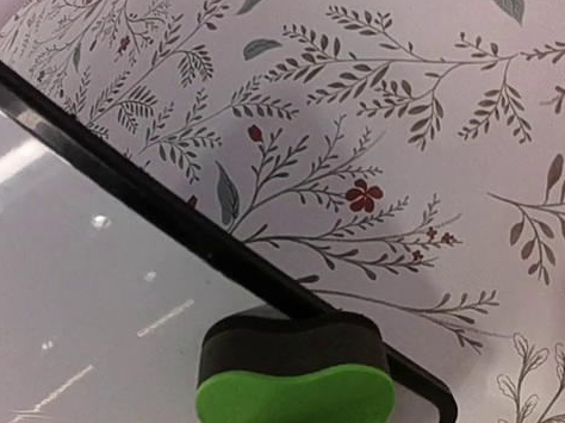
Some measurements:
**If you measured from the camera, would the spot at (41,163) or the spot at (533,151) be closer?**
the spot at (41,163)

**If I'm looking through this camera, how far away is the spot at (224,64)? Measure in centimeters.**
approximately 21.1 cm

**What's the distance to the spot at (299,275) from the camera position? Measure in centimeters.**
approximately 17.2 cm

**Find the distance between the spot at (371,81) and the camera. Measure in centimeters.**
approximately 16.8 cm

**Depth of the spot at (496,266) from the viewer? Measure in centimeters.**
approximately 13.3 cm

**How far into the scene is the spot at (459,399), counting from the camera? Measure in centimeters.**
approximately 13.2 cm

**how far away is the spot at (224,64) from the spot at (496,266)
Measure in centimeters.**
approximately 16.7 cm

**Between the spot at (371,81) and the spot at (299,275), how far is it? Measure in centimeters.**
approximately 9.0 cm

